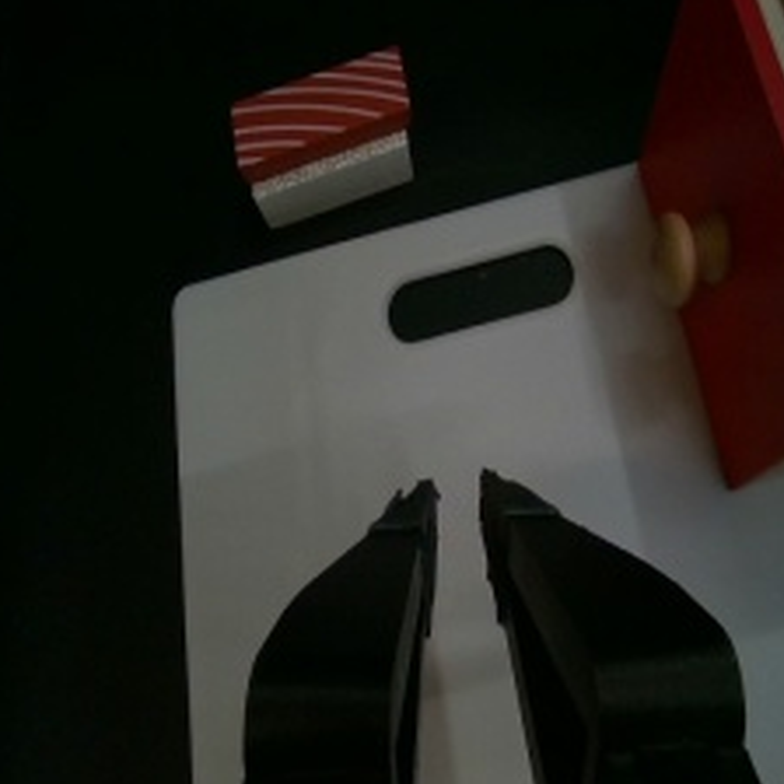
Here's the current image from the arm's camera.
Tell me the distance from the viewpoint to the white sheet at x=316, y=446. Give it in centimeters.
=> 23.1
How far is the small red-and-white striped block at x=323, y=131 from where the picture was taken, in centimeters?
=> 23.2
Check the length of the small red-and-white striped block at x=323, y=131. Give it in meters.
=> 0.073
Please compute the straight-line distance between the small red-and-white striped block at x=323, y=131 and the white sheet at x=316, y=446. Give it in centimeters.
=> 10.0
